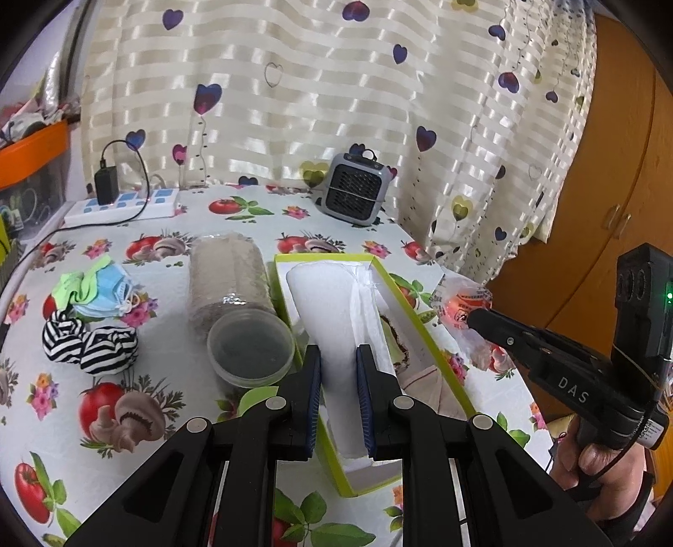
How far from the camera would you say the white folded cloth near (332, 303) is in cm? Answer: 12.7
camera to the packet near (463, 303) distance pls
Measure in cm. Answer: 17.6
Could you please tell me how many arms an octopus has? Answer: An octopus has eight arms.
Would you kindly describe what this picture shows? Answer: A black two-fingered gripper reaches over a table towards a white cloth in a green-rimmed box, with a clear container, some bunched fabric items and a small grey device nearby, and a person's hand holding a black device on the right.
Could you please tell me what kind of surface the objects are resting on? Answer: They are on a table covered with a white cloth printed with vegetables, mushrooms and flowers.
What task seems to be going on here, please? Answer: Handling a folded white cloth at a box
